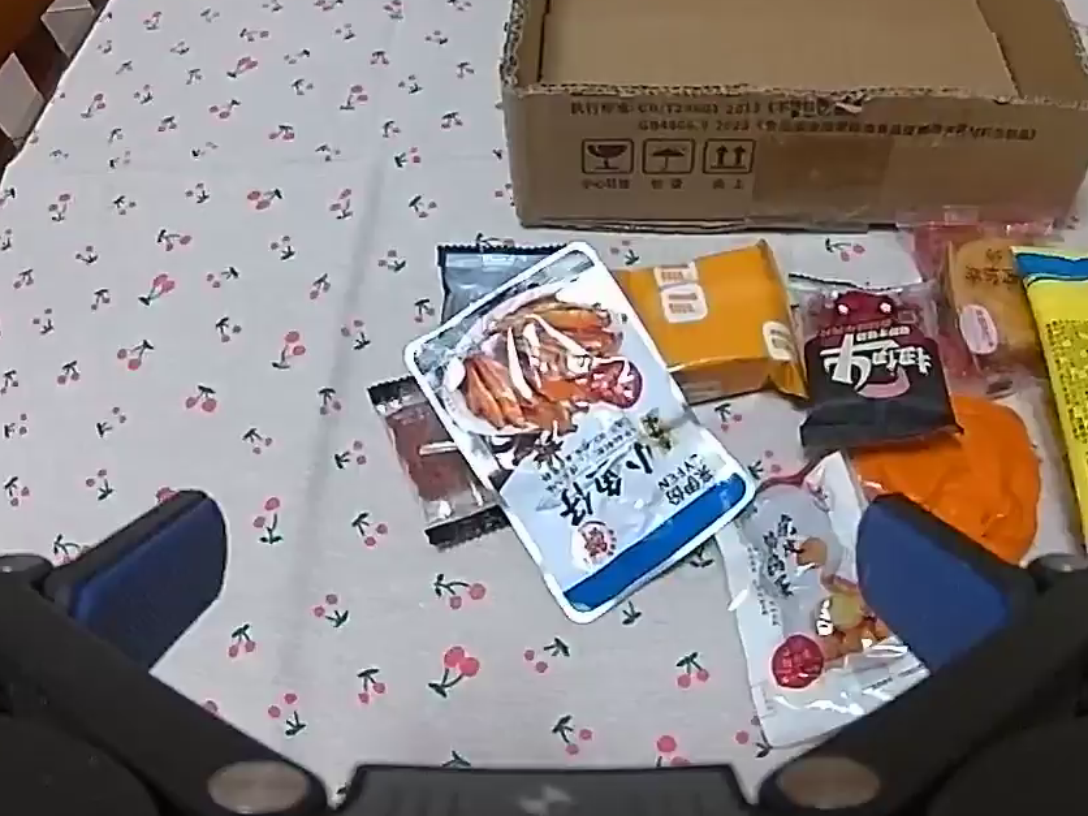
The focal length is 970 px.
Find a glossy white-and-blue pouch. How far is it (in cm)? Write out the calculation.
Location: (575, 427)
Opposite edges: (484, 294), (672, 565)
Span in pixels = √((672 − 484)² + (565 − 294)²) = 330 px
True span ≈ 11.6 cm
Depth = focal length × true span / span in pixels = 970 × 11.6 / 330 = 34.1 cm
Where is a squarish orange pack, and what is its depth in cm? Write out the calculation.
Location: (712, 316)
Opposite edges: (654, 343), (790, 311)
Span in pixels = √((790 − 654)² + (343 − 311)²) = 140 px
True span ≈ 5.3 cm
Depth = focal length × true span / span in pixels = 970 × 5.3 / 140 = 36.7 cm
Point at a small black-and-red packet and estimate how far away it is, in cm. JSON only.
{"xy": [875, 375], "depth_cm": 33.4}
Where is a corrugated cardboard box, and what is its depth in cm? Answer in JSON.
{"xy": [803, 167], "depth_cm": 37.8}
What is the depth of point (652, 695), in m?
0.289
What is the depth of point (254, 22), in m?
0.521
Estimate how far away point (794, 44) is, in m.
0.473
